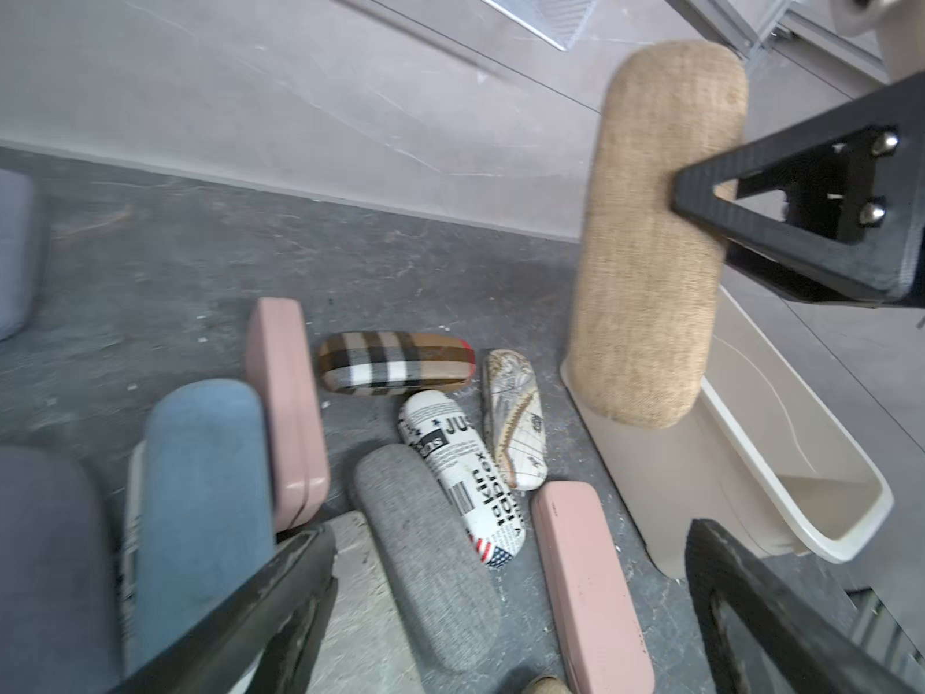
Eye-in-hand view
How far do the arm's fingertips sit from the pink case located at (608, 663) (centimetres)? Approx. 29.0 centimeters
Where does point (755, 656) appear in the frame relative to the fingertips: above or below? Below
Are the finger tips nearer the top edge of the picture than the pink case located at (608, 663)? Yes
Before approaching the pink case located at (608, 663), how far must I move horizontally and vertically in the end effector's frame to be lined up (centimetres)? Right 7.4 centimeters, down 26.3 centimeters
